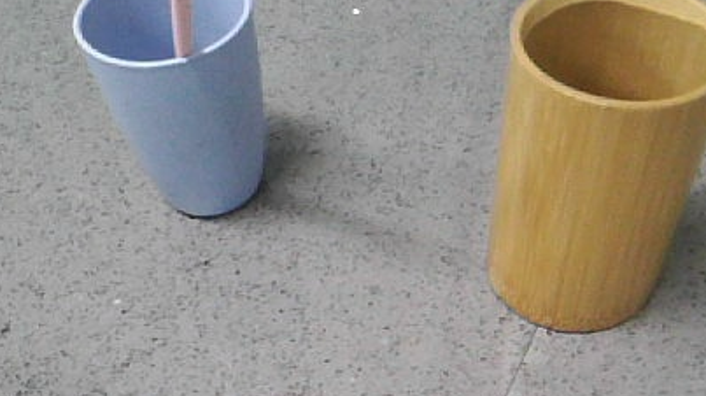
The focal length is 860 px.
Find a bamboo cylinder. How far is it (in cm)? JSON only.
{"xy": [621, 60], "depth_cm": 36.2}
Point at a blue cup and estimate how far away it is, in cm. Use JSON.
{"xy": [190, 113], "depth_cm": 38.4}
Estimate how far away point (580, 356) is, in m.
0.389
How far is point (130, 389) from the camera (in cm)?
39.0
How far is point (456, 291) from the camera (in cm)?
41.6
